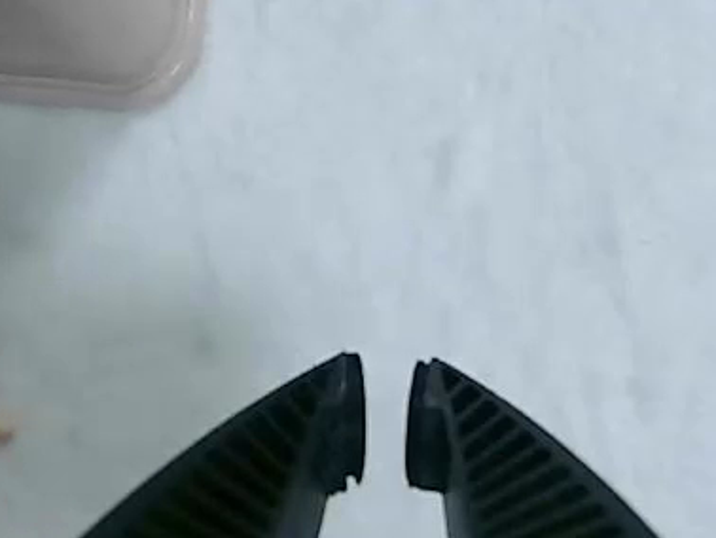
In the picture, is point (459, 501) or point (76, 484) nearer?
point (459, 501)

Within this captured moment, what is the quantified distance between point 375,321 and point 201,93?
2.57 inches

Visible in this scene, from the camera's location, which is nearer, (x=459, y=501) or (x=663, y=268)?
(x=459, y=501)

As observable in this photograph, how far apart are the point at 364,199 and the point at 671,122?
71 mm

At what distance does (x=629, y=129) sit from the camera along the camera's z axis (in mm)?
191

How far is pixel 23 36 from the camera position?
0.168m

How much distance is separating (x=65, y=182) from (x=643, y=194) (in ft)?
0.425

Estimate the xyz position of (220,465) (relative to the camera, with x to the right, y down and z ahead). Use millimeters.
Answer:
(-17, 25, 109)

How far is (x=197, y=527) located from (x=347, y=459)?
0.035 metres

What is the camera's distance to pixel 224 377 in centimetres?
19.0

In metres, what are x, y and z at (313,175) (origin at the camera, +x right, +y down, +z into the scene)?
(-0.010, -0.021, 0.194)

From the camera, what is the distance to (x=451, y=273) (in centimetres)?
19.0

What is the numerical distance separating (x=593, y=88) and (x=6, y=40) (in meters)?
0.123

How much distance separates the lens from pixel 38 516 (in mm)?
189

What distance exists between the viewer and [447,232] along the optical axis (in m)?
0.191

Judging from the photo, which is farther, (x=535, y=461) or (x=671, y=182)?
(x=671, y=182)

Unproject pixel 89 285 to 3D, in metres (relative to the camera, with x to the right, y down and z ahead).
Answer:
(-0.060, 0.004, 0.194)

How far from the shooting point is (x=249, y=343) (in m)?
0.191

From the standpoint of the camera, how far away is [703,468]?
0.599ft

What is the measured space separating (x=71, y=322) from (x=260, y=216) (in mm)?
48

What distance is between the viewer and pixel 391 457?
187 mm
